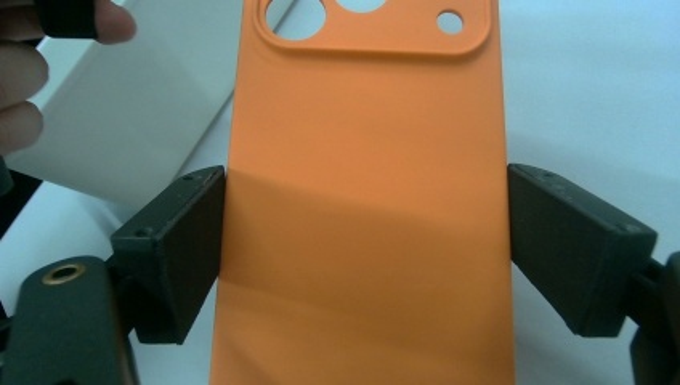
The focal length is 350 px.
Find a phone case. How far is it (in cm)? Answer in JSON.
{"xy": [364, 299], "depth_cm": 7.7}
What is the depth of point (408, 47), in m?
0.085
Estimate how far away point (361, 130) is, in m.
0.082
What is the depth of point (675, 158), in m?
0.126
